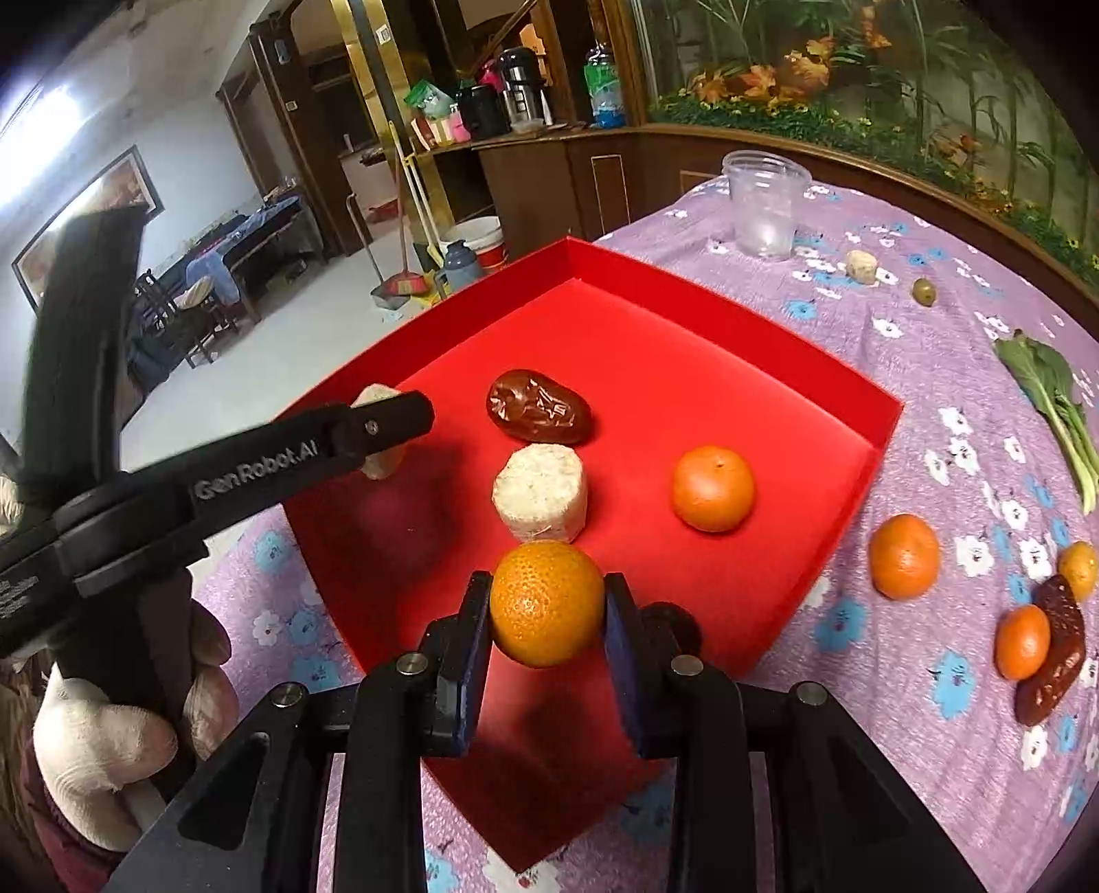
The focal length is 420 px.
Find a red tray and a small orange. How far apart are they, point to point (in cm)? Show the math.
Red tray: at (790, 385), depth ≈ 19.2 cm
Small orange: at (713, 488), depth ≈ 14.4 cm
Gap in the image plane ≈ 8.7 cm
Depth gap = 19.2 - 14.4 = 4.8 cm
Total distance = √(gap in the image plane² + depth gap²) = √(8.7² + 4.8²) = 9.9 cm
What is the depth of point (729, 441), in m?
0.182
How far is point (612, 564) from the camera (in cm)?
15.9
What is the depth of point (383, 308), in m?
2.056
